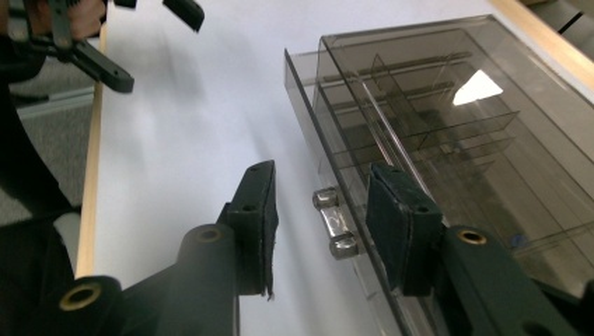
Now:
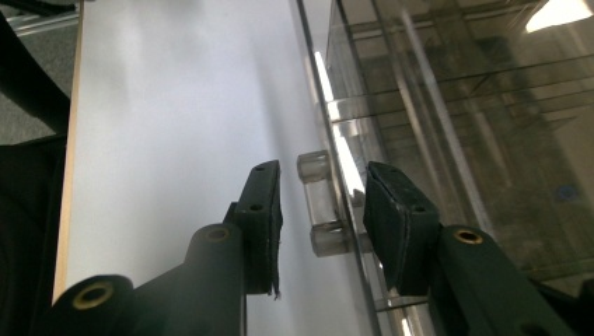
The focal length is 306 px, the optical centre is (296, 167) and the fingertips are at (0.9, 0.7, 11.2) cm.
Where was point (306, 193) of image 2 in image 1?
[322, 216]
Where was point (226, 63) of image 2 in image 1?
[228, 137]
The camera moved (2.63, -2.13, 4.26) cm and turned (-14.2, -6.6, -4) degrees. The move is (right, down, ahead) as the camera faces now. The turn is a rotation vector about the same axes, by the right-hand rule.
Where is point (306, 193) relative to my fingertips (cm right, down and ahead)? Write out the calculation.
In image 1: (322, 216)
Lens distortion: small
With the camera's turn undone = (322, 216) rotated by (14.2, 6.6, 4) degrees = (357, 143)
Parallax in x = 357 − 306 = 51 px
Pixels from centre = 357 − 296 = 61 px
Depth = (focal length × move right − pixels from centre × move ahead) ÷ parallax = (306 × 2.63 − 61 × 4.26) ÷ 51 = (804.78 − 259.86) ÷ 51 = 544.92 ÷ 51 = 10.7 cm
Right of the camera = (x − centre x) × depth ÷ focal length = (306 − 296) × 10.7 ÷ 306 = 0.3 cm
Down from the camera = (y − centre y) × depth ÷ focal length = (193 − 167) × 10.7 ÷ 306 = 0.9 cm
From the fingertips = (right, down, depth) − fingertips = (0.3, 0.9, 10.7) − (0.9, 0.7, 11.2) = (-0.6, 0.2, -0.5) cm
Between the fingers? yes
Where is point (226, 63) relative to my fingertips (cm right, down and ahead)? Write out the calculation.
In image 1: (228, 137)
Lens distortion: small
With the camera's turn undone = (228, 137) rotated by (14.2, 6.6, 4) degrees = (267, 54)
Parallax in x = 267 − 226 = 41 px
Pixels from centre = 267 − 296 = -29 px
Depth = (focal length × move right − pixels from centre × move ahead) ÷ parallax = (306 × 2.63 − (-29) × 4.26) ÷ 41 = (804.78 − (-123.54)) ÷ 41 = 928.32 ÷ 41 = 22.6 cm
Right of the camera = (x − centre x) × depth ÷ focal length = (226 − 296) × 22.6 ÷ 306 = -5.2 cm
Down from the camera = (y − centre y) × depth ÷ focal length = (63 − 167) × 22.6 ÷ 306 = -7.7 cm
From the fingertips = (right, down, depth) − fingertips = (-5.2, -7.7, 22.6) − (0.9, 0.7, 11.2) = (-6.1, -8.4, 11.4) cm
Between the fingers? no
